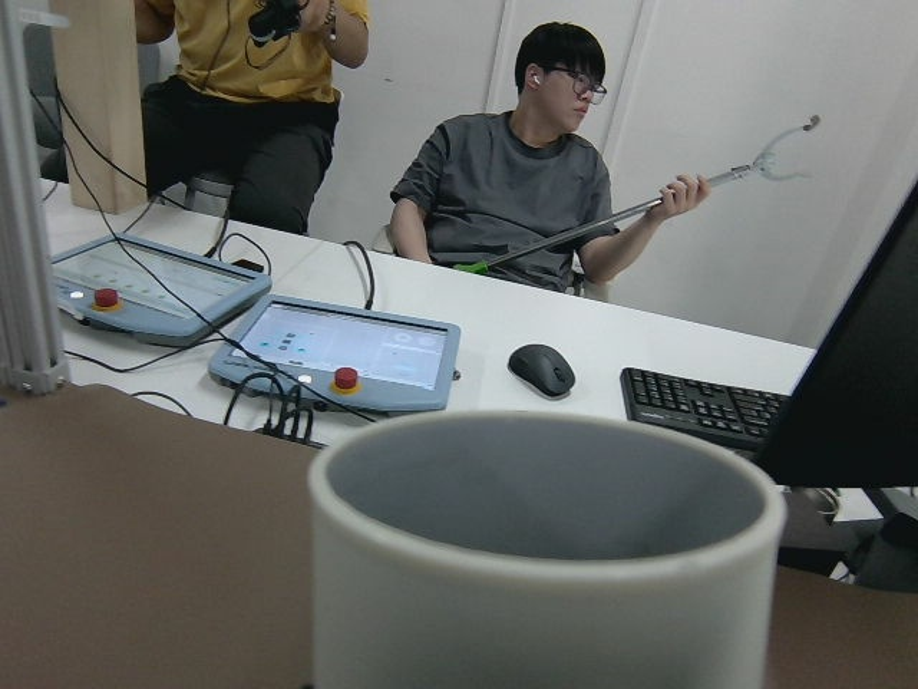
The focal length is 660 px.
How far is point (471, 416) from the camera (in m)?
0.158
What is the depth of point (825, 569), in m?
0.635
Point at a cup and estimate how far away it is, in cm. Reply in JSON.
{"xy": [628, 530], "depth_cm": 14.8}
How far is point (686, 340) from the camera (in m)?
1.128
